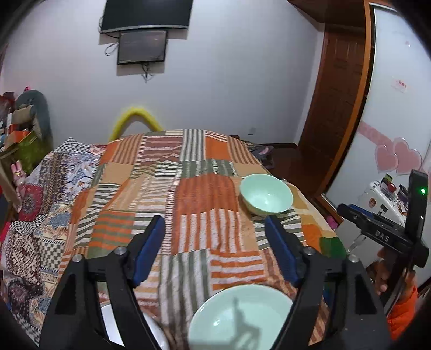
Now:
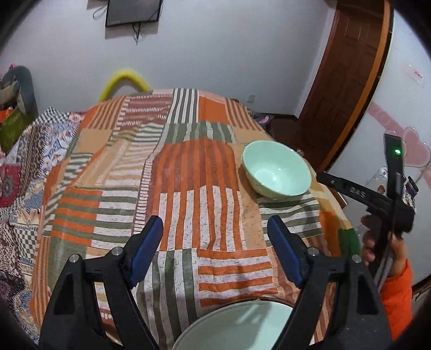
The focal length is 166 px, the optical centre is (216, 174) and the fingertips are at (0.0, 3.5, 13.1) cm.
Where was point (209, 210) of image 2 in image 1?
[217, 225]
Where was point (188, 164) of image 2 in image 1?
[200, 194]
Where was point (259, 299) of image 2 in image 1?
[253, 284]
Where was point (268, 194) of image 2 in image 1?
[261, 214]
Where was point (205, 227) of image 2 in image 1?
[214, 235]
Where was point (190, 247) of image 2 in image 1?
[204, 248]
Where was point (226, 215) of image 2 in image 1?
[229, 228]
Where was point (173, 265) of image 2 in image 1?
[193, 260]
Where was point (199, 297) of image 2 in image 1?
[211, 282]
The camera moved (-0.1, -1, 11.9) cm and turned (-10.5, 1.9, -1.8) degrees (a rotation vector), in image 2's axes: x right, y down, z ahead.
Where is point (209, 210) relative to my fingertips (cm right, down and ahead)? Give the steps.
Same point in image 1: (217, 225)
Lens distortion: too large to triangulate
Depth ≈ 24.5 cm
Right of the camera ≈ -1.0 cm
Down from the camera ≈ 5.5 cm
From the fingertips = (right, down, depth) - fingertips = (-1.0, 5.5, 24.5) - (0.0, 3.5, 13.1) = (-1.0, 2.0, 11.4) cm
Would closing now pinch that exact spot? no
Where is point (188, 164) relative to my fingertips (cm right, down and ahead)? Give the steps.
Same point in image 1: (200, 194)
Lens distortion: small
Without the rotation = (200, 194) rotated by (10.5, -1.9, 1.8) degrees = (194, 163)
Disparity in x = 194 - 188 = 6 px, too small to triangulate
Depth ≈ 31.7 cm
Right of the camera = (x - centre x) * depth / focal length = (188 - 216) * 31.7 / 166 = -5.3 cm
Down from the camera = (y - centre y) * depth / focal length = (164 - 174) * 31.7 / 166 = -1.9 cm
From the fingertips = (right, down, depth) - fingertips = (-5.3, -1.9, 31.7) - (0.0, 3.5, 13.1) = (-5.3, -5.4, 18.6) cm
Would closing now pinch that exact spot? no
